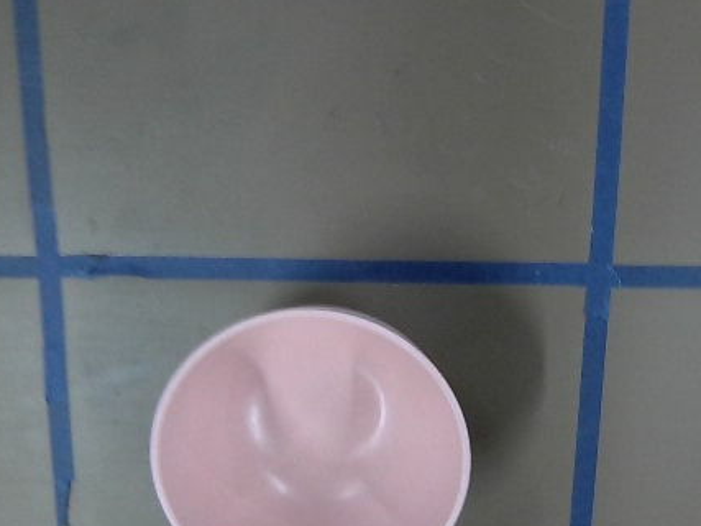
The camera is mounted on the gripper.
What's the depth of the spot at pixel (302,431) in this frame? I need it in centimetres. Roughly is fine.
34 centimetres
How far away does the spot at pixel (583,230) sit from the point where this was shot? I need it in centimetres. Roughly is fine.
31 centimetres
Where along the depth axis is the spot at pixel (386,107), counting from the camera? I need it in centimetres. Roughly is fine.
31 centimetres
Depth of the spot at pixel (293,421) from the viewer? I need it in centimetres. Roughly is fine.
34 centimetres
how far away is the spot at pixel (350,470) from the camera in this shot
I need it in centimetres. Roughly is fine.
34 centimetres
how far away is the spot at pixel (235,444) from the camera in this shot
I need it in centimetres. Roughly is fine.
33 centimetres
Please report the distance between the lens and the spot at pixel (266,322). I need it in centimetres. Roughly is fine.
29 centimetres
